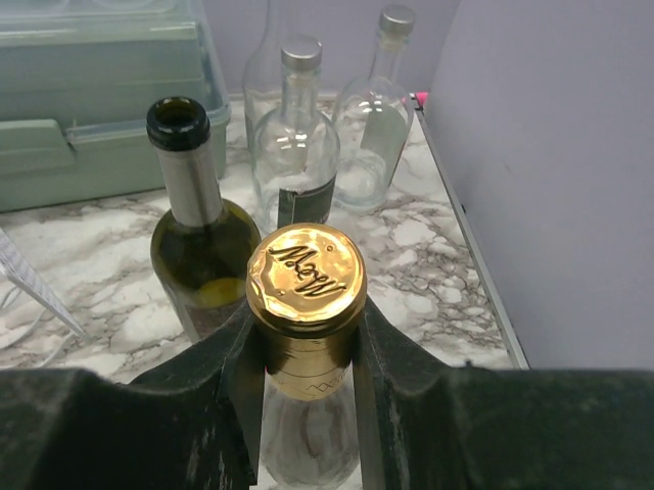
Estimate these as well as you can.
The gold cap is approximately 3 centimetres in width.
The gold cap lies at roughly 10 centimetres from the camera.
Of the green wine bottle and the dark label at (300,206), the one nearer the lens is the green wine bottle.
